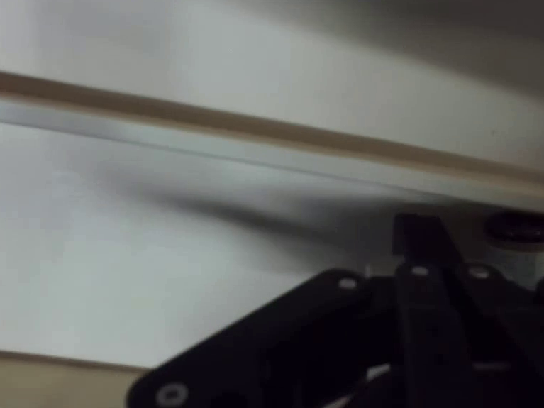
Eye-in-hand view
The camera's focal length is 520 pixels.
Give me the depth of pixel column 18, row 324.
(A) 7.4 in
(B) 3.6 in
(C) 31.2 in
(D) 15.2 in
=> A
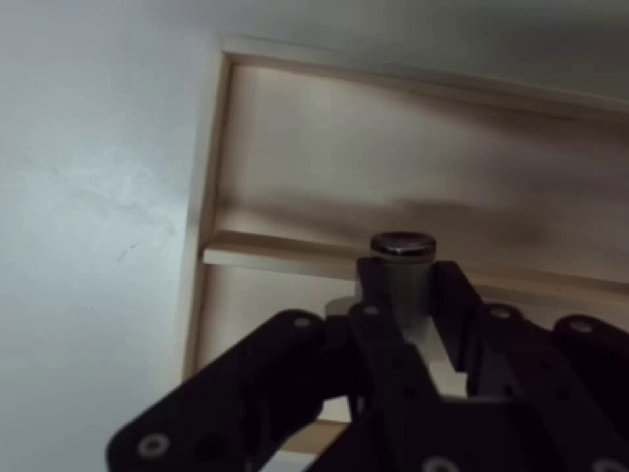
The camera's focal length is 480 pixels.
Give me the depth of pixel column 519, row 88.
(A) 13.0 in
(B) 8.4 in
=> B
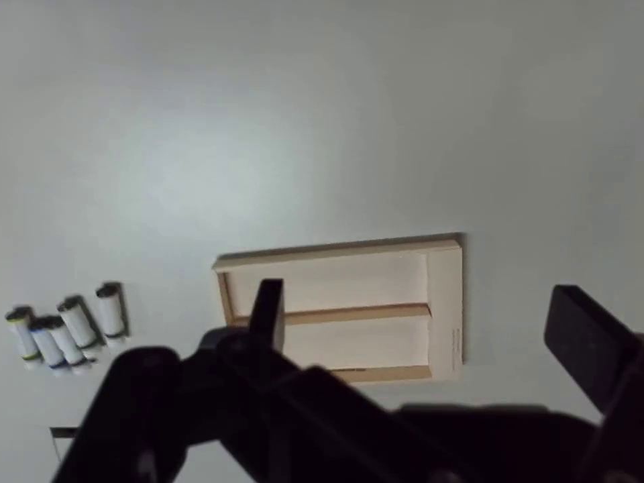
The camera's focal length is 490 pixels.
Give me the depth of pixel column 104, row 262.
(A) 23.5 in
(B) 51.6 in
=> A
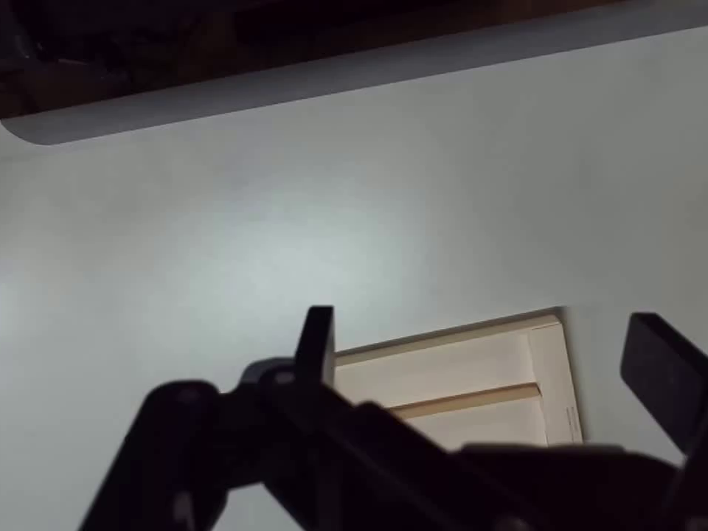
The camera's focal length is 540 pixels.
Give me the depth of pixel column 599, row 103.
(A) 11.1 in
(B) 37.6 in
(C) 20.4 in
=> C
